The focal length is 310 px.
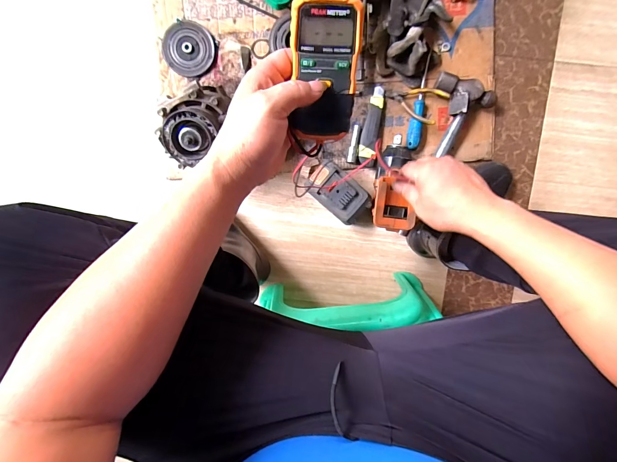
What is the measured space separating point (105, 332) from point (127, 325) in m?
0.01

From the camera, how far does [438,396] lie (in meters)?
0.32

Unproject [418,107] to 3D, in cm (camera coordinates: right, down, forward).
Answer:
(22.3, -25.1, 63.6)

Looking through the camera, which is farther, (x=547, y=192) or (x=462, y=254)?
(x=547, y=192)

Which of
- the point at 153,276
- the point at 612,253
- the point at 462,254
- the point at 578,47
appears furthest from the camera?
the point at 578,47

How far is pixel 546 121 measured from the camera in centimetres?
65.3

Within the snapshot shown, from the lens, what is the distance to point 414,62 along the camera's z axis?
597 millimetres

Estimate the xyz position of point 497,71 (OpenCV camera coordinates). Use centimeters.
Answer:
(38.7, -32.9, 64.3)

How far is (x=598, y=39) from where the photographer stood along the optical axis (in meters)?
0.63

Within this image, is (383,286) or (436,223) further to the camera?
(383,286)

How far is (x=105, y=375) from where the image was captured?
0.691 feet

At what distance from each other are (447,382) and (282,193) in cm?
47.8

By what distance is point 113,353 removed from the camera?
21.4 centimetres

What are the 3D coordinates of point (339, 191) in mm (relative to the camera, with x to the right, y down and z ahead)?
(59, -76, 600)

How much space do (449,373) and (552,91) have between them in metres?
0.65

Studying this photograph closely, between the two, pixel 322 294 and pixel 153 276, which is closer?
pixel 153 276

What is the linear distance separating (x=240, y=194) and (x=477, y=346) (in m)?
0.29

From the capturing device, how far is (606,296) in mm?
259

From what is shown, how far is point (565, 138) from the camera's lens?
0.65 m

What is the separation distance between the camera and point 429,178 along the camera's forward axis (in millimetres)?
356

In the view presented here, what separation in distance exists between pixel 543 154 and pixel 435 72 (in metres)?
0.29

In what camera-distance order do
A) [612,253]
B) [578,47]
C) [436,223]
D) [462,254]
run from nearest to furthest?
[612,253] → [436,223] → [462,254] → [578,47]

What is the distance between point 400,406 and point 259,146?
285 mm
